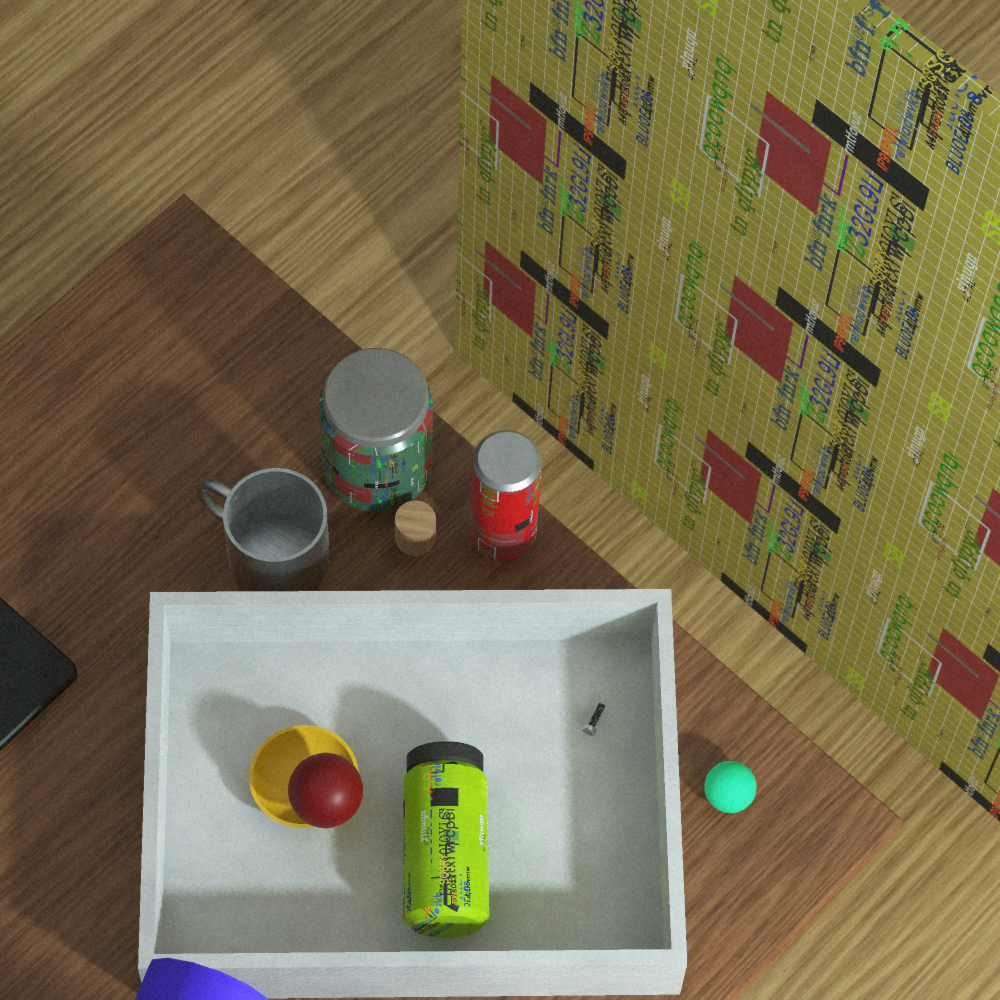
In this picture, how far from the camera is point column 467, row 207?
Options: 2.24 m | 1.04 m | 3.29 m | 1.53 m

3.29 m

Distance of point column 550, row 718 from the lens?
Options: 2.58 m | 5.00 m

2.58 m

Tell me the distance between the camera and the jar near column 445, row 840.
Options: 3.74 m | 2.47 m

2.47 m

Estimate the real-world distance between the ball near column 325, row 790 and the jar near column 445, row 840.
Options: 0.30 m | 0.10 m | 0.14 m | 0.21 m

0.10 m

